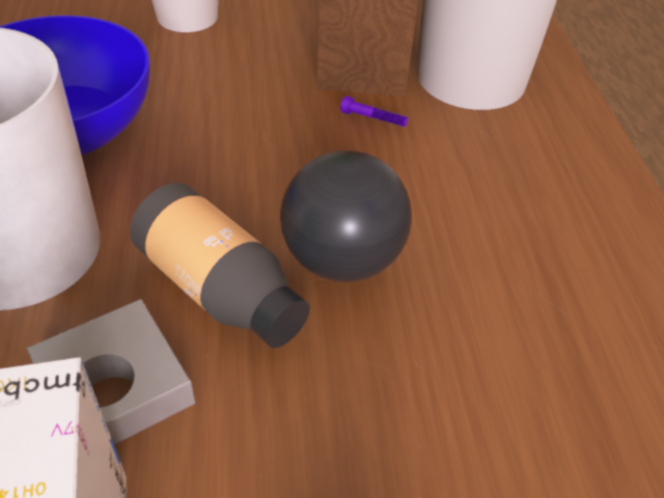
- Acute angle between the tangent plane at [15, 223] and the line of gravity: 1°
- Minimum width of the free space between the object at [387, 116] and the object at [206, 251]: 15 cm
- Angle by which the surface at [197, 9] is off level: 83°
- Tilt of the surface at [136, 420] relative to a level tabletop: 90°
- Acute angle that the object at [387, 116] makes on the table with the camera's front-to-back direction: 69°
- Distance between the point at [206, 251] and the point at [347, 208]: 8 cm
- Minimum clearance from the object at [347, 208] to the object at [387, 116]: 10 cm
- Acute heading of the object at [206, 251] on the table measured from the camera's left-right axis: 45°
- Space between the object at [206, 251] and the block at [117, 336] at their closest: 2 cm
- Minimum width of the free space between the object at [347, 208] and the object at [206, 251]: 1 cm
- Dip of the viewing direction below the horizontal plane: 47°
